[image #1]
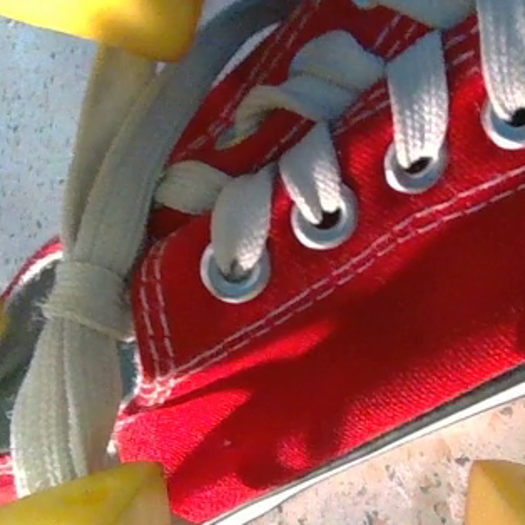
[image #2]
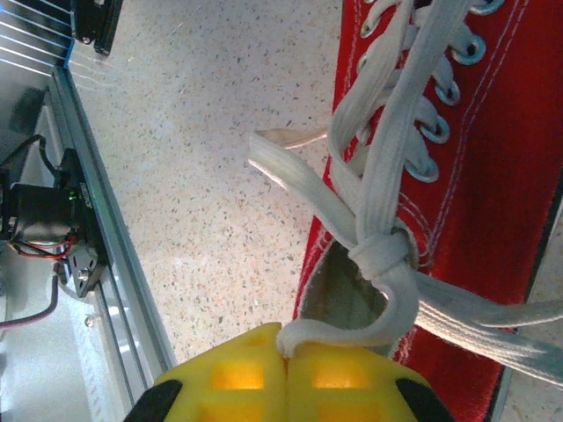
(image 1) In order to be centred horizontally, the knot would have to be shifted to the right.
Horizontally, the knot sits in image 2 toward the right.
